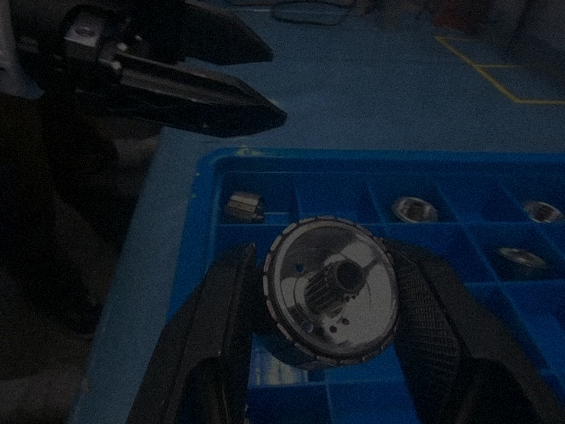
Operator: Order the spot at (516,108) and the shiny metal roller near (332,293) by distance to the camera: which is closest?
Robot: shiny metal roller near (332,293)
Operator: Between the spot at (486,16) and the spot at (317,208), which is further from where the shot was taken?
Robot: spot at (486,16)
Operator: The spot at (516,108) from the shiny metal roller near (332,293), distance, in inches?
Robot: 22.5
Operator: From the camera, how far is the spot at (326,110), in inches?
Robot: 17.9
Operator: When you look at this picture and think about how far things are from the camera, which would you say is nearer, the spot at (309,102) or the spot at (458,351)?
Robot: spot at (458,351)
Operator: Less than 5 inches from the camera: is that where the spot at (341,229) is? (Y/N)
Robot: Y.
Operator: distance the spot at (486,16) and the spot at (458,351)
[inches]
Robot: 37.4
